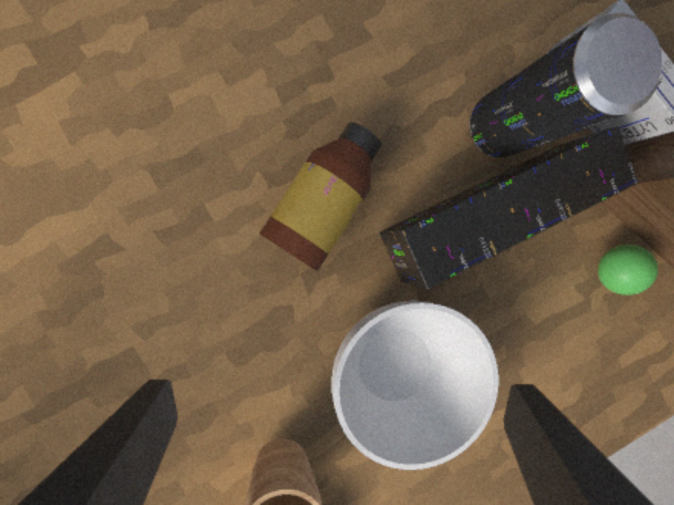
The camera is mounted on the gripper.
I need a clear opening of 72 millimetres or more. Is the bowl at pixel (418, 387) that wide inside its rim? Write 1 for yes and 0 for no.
1
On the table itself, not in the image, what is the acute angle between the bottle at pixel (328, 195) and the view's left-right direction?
57 degrees
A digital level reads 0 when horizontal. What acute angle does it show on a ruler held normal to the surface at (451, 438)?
5 degrees
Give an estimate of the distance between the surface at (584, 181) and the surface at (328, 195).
183 millimetres
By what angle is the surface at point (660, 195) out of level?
90 degrees
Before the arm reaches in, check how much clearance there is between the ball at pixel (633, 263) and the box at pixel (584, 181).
53 millimetres
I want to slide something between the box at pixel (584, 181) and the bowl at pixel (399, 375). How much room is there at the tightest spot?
10 millimetres
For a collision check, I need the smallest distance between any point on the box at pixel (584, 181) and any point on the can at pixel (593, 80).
10 millimetres
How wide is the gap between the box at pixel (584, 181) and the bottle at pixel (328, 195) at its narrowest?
28 millimetres
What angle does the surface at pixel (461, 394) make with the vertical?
23 degrees
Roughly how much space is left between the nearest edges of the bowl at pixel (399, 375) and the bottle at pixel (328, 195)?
48 millimetres
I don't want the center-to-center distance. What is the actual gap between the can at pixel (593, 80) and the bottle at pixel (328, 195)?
82 millimetres
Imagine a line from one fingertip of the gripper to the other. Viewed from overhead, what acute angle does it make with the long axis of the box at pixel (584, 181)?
26 degrees
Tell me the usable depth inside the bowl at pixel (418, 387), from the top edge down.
59 millimetres
